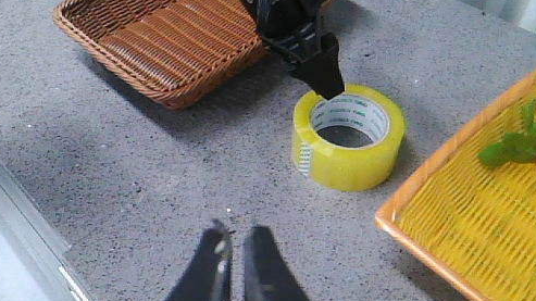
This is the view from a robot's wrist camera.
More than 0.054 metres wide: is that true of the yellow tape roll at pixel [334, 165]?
Yes
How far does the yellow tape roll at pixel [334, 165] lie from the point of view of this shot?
51.9 centimetres
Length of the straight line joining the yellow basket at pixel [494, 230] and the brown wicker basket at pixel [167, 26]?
46.5 centimetres
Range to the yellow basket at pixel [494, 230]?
48.9 centimetres
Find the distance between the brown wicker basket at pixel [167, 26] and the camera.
72.8 centimetres
